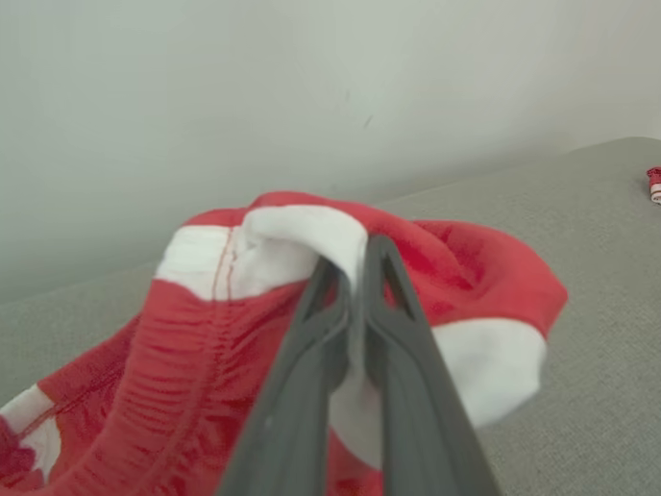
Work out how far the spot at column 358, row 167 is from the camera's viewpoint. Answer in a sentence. That's 48.7cm.
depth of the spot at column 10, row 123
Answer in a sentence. It's roughly 31.0cm from the lens.
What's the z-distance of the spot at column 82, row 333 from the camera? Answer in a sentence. The depth is 30.1cm.
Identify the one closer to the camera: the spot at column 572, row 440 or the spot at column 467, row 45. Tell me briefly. the spot at column 572, row 440
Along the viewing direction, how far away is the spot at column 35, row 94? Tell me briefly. Maybe 30.3cm.
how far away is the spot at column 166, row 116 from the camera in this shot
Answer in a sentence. It's 35.4cm away.
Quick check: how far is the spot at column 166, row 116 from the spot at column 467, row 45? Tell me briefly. About 28.4cm, straight-line.
